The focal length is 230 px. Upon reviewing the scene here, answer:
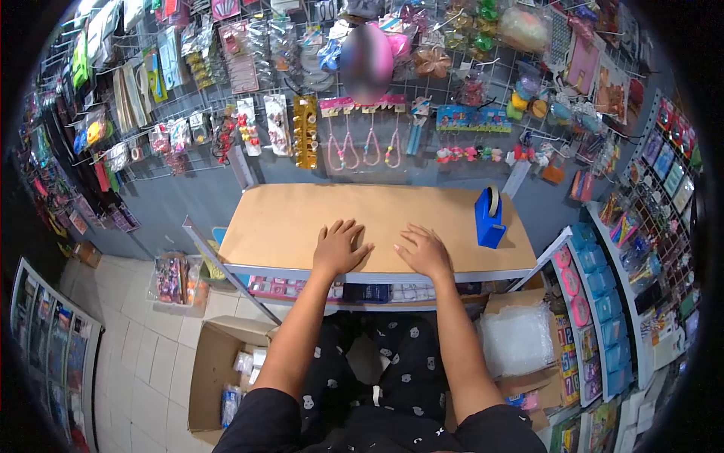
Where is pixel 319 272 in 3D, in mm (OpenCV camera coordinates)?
(-72, 87, 468)

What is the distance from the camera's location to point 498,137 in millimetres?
538

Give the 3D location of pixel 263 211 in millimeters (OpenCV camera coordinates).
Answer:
(-265, -55, 637)

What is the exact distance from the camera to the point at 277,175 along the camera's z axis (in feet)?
2.42

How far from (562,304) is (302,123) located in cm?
165.5

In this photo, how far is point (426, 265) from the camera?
486mm

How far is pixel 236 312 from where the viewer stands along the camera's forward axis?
1180mm

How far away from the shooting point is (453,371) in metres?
0.36

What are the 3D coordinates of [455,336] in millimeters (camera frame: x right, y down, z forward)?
(201, 211, 397)

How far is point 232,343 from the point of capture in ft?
2.65

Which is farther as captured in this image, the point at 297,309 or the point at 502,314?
the point at 502,314

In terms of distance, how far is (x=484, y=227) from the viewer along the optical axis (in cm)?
54.8

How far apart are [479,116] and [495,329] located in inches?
25.43

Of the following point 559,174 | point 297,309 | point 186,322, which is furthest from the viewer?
point 186,322

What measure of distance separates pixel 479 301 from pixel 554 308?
100.9cm

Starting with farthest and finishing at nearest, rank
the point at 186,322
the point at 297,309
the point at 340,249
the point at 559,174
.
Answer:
the point at 186,322, the point at 559,174, the point at 340,249, the point at 297,309

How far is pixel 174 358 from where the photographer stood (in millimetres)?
922

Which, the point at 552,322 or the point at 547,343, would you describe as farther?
the point at 552,322

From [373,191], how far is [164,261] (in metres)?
1.44

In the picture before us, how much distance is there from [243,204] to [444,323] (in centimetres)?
62.7

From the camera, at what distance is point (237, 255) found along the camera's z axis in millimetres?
550

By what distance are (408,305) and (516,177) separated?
1.796 feet
